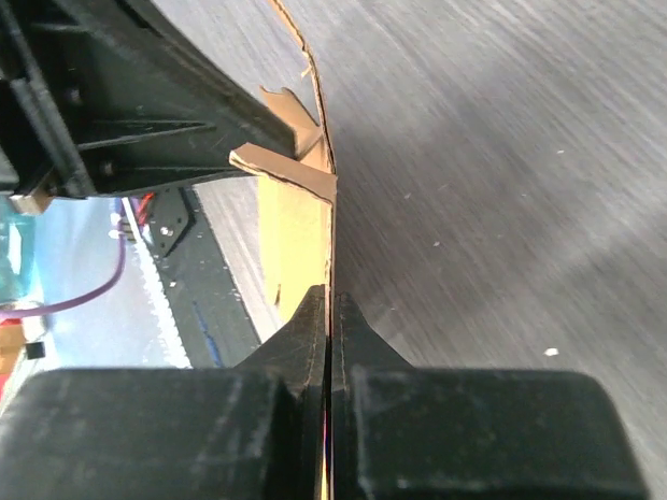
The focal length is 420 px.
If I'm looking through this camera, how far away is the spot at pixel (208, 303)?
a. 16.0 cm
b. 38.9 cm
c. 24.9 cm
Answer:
b.
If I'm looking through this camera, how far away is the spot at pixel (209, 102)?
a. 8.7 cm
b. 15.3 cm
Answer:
b.
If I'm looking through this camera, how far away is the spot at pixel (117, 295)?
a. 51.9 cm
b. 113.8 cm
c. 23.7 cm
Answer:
a.
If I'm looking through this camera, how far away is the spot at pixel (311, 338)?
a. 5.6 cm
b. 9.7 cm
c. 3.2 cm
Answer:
b.
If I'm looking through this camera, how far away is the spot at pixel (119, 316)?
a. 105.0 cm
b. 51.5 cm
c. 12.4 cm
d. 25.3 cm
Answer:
b.
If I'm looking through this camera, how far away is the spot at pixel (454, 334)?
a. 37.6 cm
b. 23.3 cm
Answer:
b.
